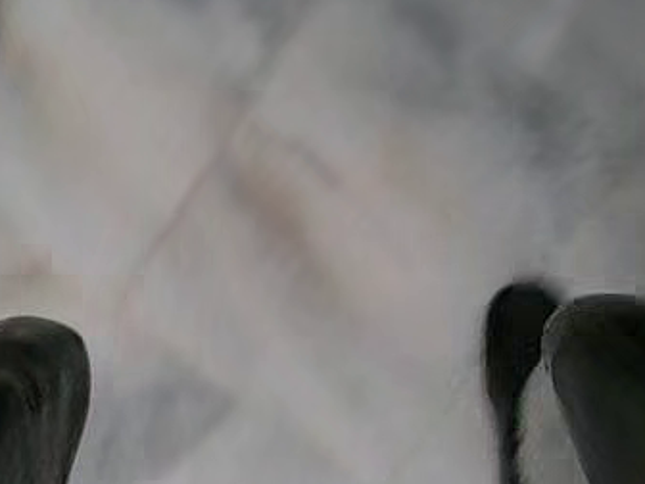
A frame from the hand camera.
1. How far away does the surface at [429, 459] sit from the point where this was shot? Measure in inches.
24.1 in
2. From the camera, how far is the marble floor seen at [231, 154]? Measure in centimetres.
65.7 cm
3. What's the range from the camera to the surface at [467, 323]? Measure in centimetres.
61.6 cm
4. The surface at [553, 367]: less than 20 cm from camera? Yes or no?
yes
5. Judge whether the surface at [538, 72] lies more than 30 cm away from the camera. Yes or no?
yes
